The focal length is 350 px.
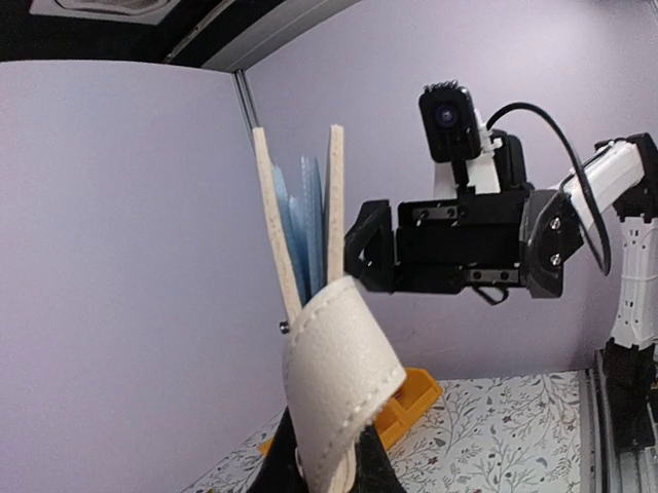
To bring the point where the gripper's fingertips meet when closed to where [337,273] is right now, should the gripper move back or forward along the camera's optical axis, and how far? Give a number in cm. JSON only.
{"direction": "back", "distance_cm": 1.7}

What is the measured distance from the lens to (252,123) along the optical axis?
94.6cm

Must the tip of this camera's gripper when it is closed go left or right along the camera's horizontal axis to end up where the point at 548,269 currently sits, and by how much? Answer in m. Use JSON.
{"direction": "right", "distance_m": 0.126}

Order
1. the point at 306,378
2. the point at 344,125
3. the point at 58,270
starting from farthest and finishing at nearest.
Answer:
1. the point at 344,125
2. the point at 58,270
3. the point at 306,378

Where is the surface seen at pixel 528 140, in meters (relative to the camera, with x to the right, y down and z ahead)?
(0.402, -0.201, 0.595)

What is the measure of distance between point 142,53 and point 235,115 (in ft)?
7.526

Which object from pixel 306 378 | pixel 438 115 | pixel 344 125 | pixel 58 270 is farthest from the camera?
pixel 344 125

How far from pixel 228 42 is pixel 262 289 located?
2579mm

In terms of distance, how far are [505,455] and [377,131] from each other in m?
0.707

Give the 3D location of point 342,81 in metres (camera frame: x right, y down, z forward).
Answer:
(0.041, -0.384, 0.782)

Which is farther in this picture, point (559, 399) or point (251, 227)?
point (251, 227)

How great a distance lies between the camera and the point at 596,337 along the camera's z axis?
59.3 centimetres

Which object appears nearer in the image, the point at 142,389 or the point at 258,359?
the point at 142,389

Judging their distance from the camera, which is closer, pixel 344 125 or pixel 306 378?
pixel 306 378

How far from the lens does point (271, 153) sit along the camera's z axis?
3.135 feet

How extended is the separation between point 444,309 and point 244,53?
8.712 ft

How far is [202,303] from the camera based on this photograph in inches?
29.09

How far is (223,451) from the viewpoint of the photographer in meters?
0.685

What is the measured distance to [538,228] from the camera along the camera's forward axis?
0.158m

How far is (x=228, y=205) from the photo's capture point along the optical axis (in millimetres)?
850

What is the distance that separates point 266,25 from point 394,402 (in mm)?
2740

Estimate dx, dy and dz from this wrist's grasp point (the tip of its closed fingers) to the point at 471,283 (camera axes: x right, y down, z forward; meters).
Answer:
(0.101, -0.022, 0.136)

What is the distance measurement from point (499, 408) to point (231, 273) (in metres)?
0.668

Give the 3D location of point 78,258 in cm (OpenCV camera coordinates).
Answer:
(-45.5, 3.1, 53.5)

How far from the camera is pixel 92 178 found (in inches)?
22.64

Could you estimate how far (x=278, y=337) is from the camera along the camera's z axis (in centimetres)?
89.8

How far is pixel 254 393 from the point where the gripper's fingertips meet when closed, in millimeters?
795
